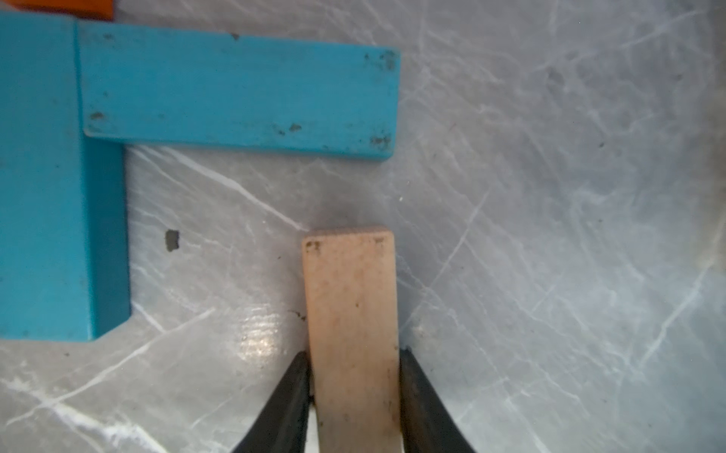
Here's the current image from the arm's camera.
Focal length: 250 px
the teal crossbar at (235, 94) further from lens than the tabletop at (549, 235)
No
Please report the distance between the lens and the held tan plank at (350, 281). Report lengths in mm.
It's 80 mm away.
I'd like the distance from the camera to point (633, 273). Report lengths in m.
0.101 m or so.
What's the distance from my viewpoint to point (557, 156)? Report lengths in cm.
Depth: 9.4 cm.
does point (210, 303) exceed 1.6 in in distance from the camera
Yes
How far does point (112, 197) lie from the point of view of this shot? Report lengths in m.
I'd estimate 0.084 m.
